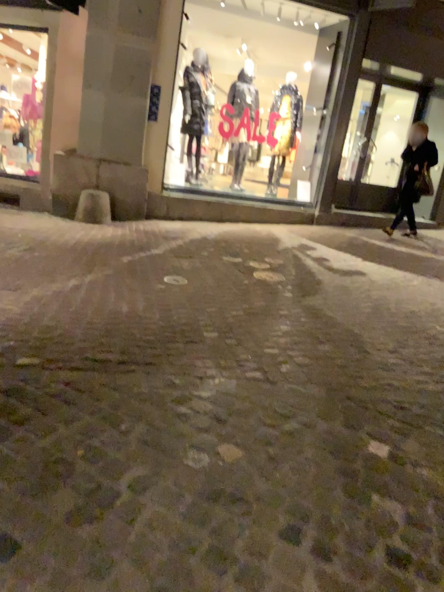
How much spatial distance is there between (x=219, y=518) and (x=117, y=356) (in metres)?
1.17

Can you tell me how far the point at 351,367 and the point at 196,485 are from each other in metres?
1.33

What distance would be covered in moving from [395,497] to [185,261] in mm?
3408

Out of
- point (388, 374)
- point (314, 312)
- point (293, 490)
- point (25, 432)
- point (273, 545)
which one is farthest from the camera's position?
point (314, 312)

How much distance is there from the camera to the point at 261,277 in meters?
4.49

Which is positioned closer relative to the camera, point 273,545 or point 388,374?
point 273,545

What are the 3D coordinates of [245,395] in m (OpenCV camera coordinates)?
(0.11, 0.49, 2.27)

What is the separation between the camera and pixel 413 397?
2432 millimetres

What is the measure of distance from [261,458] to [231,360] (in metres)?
0.84

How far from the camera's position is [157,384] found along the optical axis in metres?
2.28

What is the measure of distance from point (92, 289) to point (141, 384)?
158 cm

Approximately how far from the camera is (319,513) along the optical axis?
161 centimetres

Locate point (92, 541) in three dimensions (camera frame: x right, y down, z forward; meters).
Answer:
(-0.37, 0.72, 1.41)

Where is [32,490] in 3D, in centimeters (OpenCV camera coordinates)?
(-60, 64, 157)

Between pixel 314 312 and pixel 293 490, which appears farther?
pixel 314 312

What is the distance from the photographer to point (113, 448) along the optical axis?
1.79 meters

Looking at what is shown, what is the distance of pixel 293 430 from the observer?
6.67 ft

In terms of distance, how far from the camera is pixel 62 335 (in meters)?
2.72

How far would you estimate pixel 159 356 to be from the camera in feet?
8.49

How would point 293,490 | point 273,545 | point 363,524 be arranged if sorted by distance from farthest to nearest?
point 293,490, point 363,524, point 273,545

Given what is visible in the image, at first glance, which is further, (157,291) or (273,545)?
(157,291)

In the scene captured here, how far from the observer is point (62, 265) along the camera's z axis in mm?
4238

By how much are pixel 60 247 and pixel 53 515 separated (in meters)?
3.76
